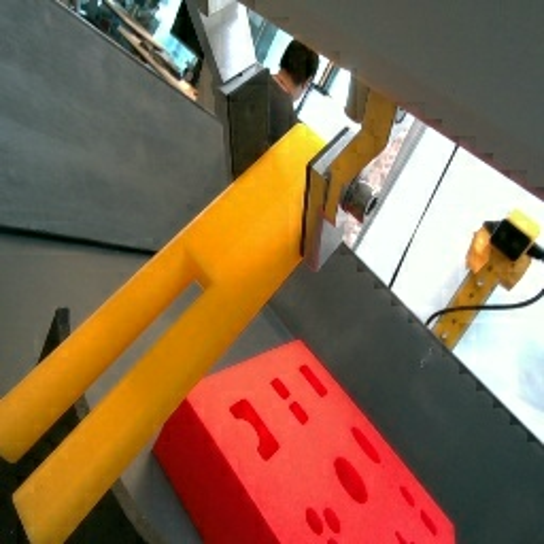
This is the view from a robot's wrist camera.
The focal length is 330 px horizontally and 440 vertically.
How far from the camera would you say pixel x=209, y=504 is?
227 mm
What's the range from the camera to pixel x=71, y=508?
95 mm
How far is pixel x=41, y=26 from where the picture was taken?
355 mm
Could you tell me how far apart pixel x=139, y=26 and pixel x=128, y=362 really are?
4305 mm
